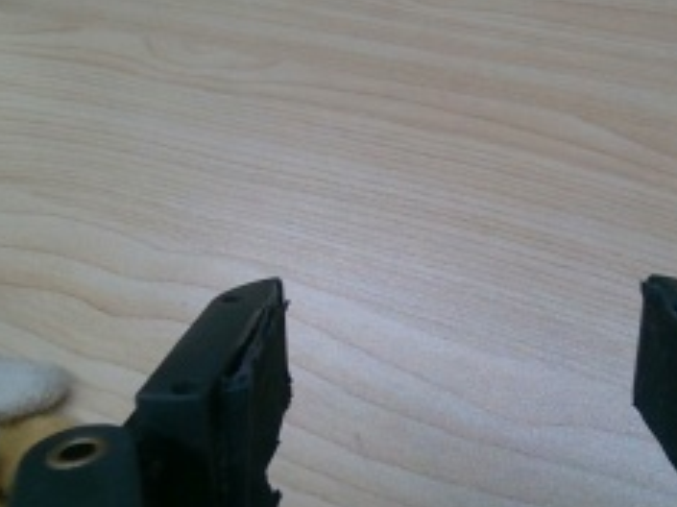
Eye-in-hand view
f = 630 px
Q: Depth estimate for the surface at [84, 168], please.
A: 10.2 in
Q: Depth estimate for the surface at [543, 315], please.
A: 6.8 in
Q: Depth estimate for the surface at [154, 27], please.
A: 12.4 in
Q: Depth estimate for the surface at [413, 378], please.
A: 6.7 in
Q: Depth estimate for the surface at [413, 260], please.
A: 7.6 in
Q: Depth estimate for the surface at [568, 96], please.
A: 8.7 in
